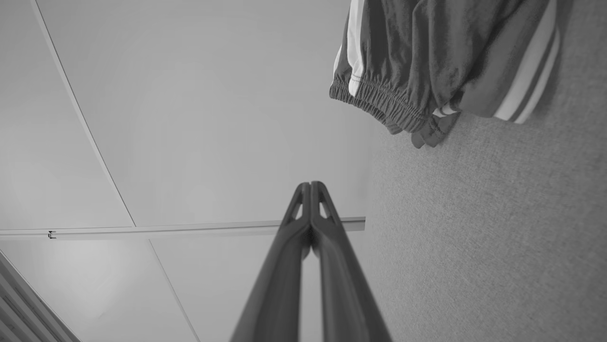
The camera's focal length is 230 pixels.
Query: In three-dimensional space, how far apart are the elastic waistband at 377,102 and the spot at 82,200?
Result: ~73.2 centimeters
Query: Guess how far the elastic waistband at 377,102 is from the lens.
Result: Roughly 16.7 centimeters.
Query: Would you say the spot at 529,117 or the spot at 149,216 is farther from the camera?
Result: The spot at 149,216 is the farther one.
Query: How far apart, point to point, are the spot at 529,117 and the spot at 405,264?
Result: About 18.3 centimeters apart.
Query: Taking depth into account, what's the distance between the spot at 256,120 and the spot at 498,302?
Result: Roughly 43.1 centimeters in a straight line.
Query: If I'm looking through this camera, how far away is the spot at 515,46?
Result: It's about 10.5 centimeters away.
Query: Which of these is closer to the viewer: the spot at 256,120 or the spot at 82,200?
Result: That would be the spot at 256,120.
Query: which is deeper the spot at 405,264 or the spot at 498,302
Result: The spot at 405,264, it's more distant.
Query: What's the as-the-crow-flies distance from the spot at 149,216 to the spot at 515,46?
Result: Just about 68.2 centimeters.
